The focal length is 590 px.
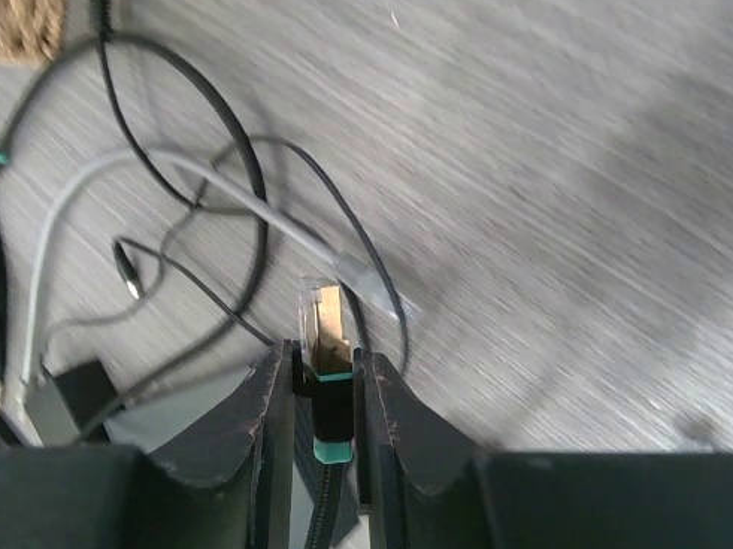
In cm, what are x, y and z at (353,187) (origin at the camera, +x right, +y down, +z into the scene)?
(-0.6, -3.8, 25.8)

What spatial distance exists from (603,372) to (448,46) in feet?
0.442

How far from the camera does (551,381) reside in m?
0.231

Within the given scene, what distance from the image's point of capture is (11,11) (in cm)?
30.8

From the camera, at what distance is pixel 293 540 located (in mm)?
86

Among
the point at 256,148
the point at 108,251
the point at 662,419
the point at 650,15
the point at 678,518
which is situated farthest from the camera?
the point at 108,251

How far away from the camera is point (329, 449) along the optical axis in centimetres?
13.3

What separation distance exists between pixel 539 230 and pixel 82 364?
317mm

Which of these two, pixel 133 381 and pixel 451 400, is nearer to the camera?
pixel 451 400

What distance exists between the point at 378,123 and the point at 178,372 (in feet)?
0.672

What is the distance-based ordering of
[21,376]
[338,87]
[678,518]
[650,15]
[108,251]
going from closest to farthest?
[678,518]
[650,15]
[338,87]
[108,251]
[21,376]

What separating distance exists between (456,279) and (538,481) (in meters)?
0.212

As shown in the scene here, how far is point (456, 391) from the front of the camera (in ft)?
0.838

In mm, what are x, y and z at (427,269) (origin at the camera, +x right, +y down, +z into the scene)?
(26, -2, 248)

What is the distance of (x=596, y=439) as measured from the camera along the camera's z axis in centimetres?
22.7

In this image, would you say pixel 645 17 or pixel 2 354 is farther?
pixel 2 354

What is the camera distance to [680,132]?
0.623 feet

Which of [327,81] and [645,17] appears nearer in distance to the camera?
[645,17]

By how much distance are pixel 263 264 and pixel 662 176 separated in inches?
7.15

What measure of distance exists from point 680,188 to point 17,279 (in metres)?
0.442

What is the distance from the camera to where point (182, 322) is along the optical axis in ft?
1.122

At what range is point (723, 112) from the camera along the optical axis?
0.600 ft

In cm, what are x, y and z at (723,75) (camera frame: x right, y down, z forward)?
(10.7, -6.0, 18.1)
